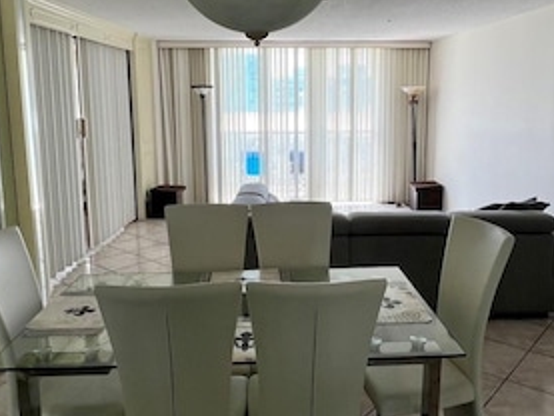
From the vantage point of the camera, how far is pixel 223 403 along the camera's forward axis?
1.44 meters

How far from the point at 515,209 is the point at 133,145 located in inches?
175

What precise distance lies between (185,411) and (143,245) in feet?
13.1

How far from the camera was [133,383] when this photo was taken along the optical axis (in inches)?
55.6

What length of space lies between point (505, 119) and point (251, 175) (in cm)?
334

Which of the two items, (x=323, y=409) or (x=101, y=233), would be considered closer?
(x=323, y=409)

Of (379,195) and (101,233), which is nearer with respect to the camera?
(101,233)

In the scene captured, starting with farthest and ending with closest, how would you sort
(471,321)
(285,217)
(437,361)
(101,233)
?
(101,233), (285,217), (471,321), (437,361)

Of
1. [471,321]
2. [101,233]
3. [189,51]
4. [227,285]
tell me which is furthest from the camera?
[189,51]

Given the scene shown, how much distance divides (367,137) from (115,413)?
5535mm

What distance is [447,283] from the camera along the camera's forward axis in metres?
2.16

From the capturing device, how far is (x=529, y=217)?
10.3ft

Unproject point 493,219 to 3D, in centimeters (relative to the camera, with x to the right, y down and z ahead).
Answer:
(138, 6, 309)

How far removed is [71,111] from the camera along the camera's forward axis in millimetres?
4444

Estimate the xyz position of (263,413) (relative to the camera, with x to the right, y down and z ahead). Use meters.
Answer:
(-0.03, 0.58, 1.46)

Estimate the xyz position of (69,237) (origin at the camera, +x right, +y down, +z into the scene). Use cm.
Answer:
(-180, 23, 443)

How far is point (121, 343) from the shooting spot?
136cm

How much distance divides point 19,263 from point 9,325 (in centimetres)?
31

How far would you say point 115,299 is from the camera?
4.21 ft

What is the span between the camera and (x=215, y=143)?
6.67 meters

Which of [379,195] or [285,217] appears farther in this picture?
[379,195]

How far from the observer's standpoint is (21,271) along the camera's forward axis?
2087 mm

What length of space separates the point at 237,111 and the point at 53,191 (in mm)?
3071
